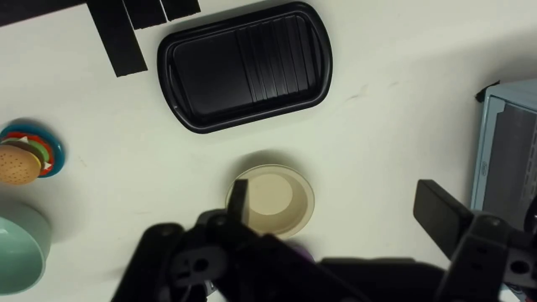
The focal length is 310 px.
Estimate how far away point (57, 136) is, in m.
0.508
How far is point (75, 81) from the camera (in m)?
0.475
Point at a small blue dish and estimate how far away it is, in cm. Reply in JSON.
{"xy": [59, 155], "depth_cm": 50.9}
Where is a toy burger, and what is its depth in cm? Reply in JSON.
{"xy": [18, 163], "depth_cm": 46.5}
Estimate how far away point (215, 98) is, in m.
0.495
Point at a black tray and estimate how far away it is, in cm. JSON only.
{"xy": [209, 80], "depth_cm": 48.4}
